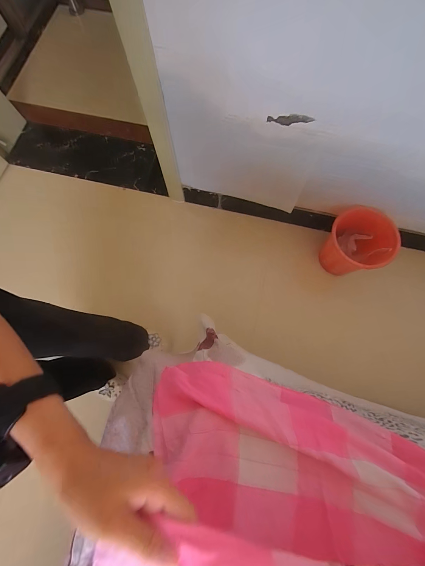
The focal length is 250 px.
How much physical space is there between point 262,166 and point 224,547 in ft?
3.114

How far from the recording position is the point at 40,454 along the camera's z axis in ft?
0.674

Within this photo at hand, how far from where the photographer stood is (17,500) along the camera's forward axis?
1.043 m

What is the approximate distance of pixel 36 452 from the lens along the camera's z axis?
8.11 inches

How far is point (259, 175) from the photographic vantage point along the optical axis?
942mm

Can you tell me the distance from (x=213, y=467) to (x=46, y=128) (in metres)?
1.768

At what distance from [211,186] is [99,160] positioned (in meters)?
0.675

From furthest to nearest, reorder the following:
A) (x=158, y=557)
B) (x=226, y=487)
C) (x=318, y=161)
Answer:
(x=318, y=161) > (x=226, y=487) > (x=158, y=557)

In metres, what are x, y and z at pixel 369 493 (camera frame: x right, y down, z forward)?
(0.285, 0.383, 0.459)

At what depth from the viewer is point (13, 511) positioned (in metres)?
1.015

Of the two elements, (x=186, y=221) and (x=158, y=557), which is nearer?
(x=158, y=557)

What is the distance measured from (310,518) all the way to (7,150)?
1880mm

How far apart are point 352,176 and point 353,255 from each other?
325 millimetres

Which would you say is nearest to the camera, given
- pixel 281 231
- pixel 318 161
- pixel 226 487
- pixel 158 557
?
pixel 158 557

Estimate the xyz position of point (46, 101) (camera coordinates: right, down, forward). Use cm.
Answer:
(-120.8, -132.4, 183.8)

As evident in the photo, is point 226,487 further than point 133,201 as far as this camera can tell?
No

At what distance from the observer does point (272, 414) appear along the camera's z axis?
48.7cm

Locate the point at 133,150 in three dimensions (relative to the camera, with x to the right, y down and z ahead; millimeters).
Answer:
(-417, -702, 1335)

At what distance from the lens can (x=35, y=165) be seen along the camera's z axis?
4.301 feet

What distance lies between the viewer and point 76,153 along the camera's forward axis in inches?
52.91

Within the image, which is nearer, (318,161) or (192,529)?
(192,529)

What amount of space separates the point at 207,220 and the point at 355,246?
0.674 m

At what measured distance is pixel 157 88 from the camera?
78.9cm
